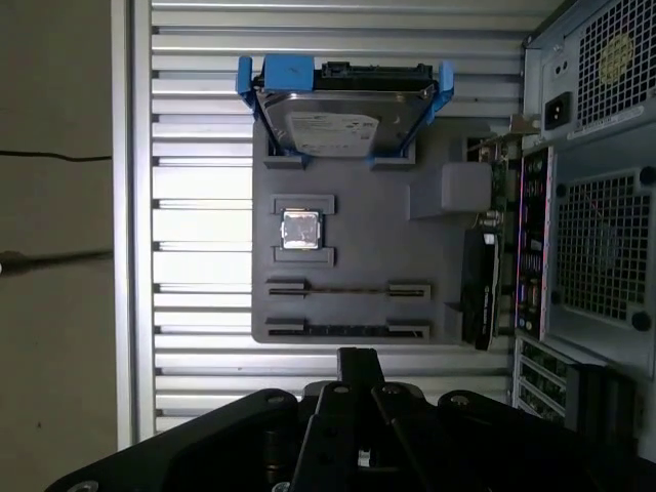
Which object, the dark card at (479, 288) or the surface at (297, 262), has more distance to the camera? Tell me briefly.
Answer:
The more distant is the surface at (297, 262).
Which of the surface at (406, 65) or the surface at (98, 46) is the shorter distance from the camera? Tell me briefly.
Answer:
That's the surface at (406, 65).
Give me the depth of the surface at (393, 248). Tell me briefly.
Answer:
The surface at (393, 248) sits about 371 mm away.
What's the range from the camera to the surface at (95, 399)? Tell me briefly.
Answer:
I'd say 1200 mm.
